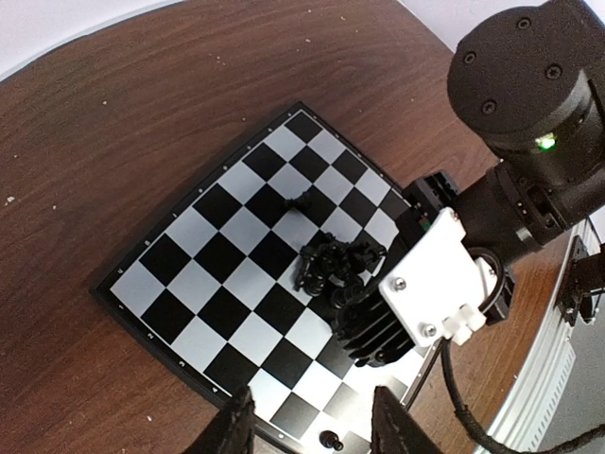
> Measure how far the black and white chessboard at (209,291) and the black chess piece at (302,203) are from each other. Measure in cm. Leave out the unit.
11.0
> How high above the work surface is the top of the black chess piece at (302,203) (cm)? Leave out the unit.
2.8
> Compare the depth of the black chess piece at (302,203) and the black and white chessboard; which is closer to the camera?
black and white chessboard
